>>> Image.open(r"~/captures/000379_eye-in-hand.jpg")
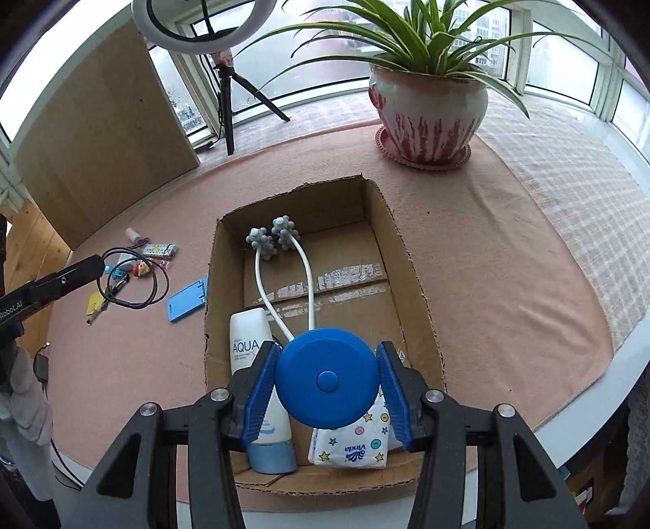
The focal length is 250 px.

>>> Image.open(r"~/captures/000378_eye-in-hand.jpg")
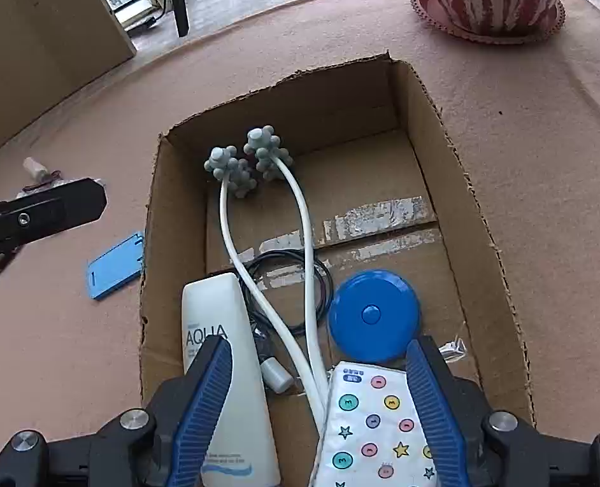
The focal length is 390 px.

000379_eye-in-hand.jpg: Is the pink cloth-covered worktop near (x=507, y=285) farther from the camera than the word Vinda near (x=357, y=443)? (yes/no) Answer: yes
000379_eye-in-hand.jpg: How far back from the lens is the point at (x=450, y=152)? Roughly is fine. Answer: 274 millimeters
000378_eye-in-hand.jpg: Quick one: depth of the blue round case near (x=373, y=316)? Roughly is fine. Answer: 200 millimeters
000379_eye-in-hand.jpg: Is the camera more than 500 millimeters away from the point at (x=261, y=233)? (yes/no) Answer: no
